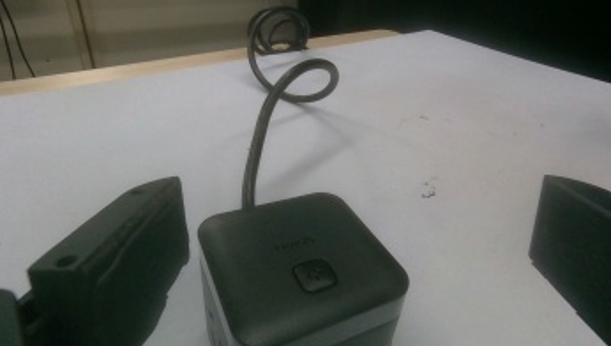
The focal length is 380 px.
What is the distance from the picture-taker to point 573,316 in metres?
0.184

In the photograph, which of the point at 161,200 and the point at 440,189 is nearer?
the point at 161,200

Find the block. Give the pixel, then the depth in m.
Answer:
(301,281), 0.117 m

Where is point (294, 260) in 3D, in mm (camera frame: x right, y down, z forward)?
(-4, 28, 125)

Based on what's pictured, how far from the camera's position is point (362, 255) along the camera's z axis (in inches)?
5.06

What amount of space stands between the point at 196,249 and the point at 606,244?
0.179 meters

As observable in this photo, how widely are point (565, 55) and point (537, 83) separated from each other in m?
0.329

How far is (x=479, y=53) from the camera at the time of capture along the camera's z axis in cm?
58.1

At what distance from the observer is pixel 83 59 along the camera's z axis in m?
1.359

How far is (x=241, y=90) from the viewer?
0.384 meters

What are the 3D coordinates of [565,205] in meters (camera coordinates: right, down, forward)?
(0.057, 0.007, 0.081)

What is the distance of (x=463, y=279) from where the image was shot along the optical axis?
20.0 centimetres

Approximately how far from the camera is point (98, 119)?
0.314 metres

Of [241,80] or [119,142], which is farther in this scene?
[241,80]

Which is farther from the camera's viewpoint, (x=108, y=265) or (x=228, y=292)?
(x=228, y=292)

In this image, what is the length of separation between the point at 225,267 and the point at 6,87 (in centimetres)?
41.2

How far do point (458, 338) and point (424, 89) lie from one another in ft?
1.045

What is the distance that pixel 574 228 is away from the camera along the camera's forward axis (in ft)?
0.256
